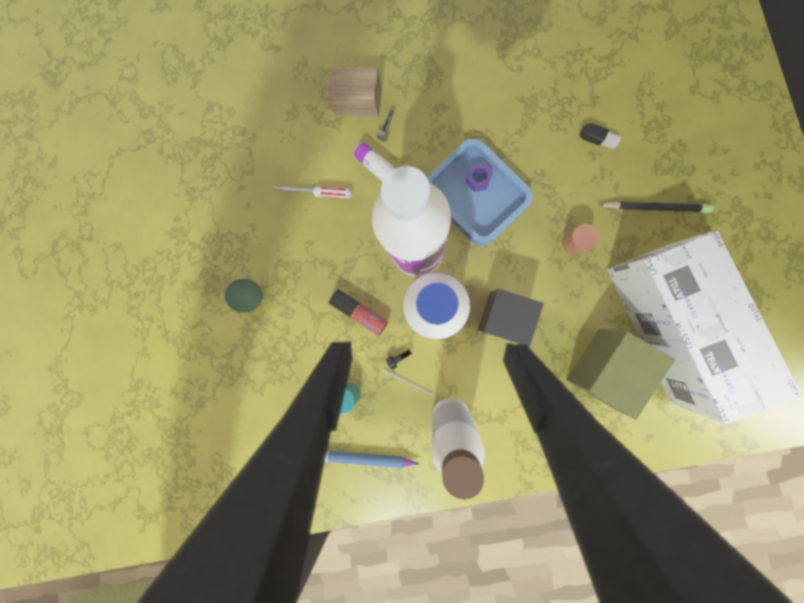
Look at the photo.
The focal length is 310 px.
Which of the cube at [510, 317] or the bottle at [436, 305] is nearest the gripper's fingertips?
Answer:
It's the bottle that's closer.
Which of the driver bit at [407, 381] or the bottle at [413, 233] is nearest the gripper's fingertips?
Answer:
It's the bottle that's closer.
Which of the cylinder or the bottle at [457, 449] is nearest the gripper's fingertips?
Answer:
It's the bottle that's closer.
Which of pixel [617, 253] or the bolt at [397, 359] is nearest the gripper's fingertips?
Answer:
It's the bolt at [397, 359] that's closer.
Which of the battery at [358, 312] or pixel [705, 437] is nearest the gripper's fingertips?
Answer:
It's the battery at [358, 312] that's closer.
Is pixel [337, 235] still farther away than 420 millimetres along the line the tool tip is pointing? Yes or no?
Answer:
no
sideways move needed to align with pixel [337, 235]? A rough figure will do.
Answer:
I'd say 89 millimetres to the left.
